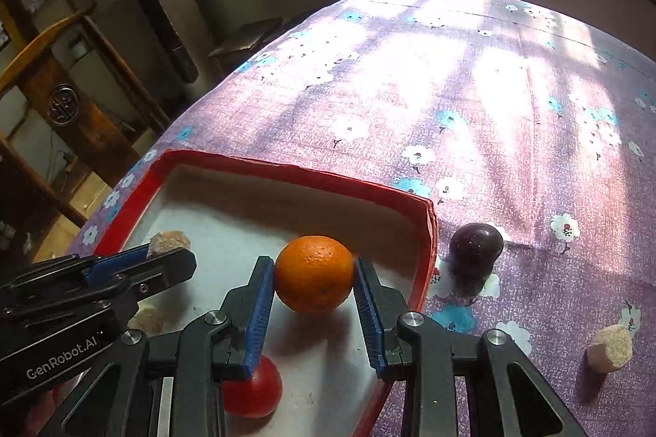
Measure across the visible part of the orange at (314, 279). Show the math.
True size ≈ 3.4 cm
Opposite edges: (314, 235), (314, 314)
Size in the image = 314 - 235 = 79 px
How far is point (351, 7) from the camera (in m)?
0.359
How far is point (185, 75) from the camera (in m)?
1.542
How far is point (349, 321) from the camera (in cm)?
12.8
